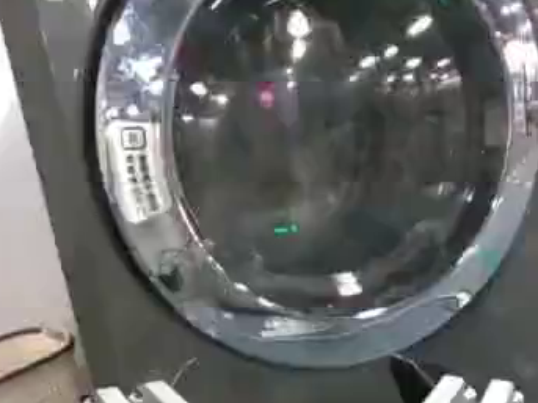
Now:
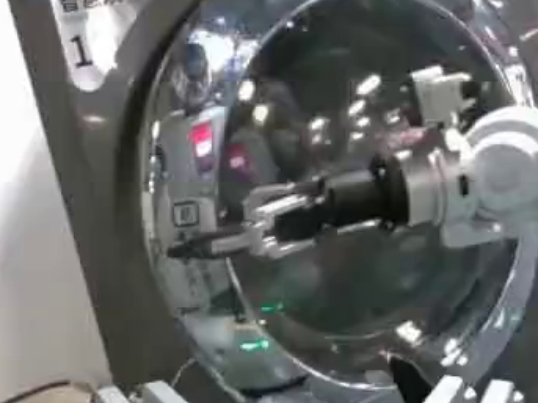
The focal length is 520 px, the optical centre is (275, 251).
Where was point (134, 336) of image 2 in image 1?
[99, 271]
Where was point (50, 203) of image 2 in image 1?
[30, 144]
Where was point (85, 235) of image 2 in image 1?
[50, 162]
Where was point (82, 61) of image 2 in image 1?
out of view
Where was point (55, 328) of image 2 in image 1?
[32, 273]
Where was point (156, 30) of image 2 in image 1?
out of view
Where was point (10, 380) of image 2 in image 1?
out of view
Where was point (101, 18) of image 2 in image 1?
out of view
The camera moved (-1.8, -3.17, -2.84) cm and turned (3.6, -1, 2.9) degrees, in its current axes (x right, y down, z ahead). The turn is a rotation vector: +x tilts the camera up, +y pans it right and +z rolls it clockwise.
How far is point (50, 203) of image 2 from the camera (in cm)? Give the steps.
In image 1: (30, 144)
Lens distortion: small
Without the rotation = (30, 144) rotated by (-3.6, 1, -2.9) degrees = (39, 190)
Disparity in y = 190 - 203 = -13 px
Pixels from centre = 190 - 251 = -61 px
Depth = (focal length * move down - pixels from centre * move ahead) / disparity = (520 * (-3.17) - (-61) * (-2.84)) / (-13) = (-1648.4 - 173.24) / (-13) = -1821.64 / (-13) = 140.1 cm
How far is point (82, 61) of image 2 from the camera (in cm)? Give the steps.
In image 1: out of view, so can't triangulate
Depth ~ 56.4 cm
